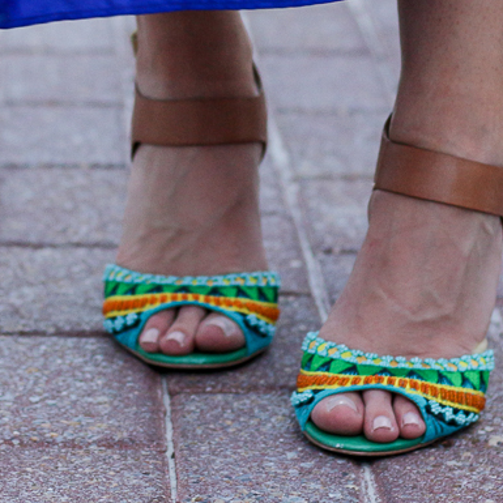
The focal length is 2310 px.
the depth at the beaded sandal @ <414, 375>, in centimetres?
117.3cm
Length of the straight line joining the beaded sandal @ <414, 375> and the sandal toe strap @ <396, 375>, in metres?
0.009m
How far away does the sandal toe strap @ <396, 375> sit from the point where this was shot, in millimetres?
1173mm
